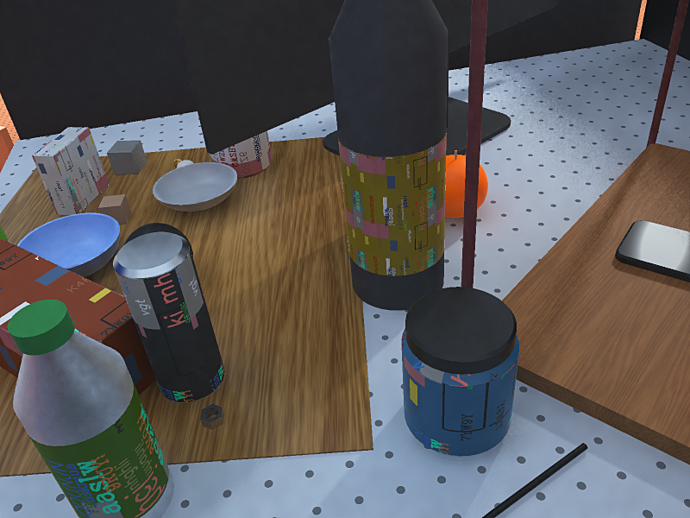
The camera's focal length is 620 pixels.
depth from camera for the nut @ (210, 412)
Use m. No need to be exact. 0.48 m
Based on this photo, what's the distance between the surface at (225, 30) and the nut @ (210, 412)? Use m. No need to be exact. 0.35 m
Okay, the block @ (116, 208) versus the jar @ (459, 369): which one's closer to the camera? the jar
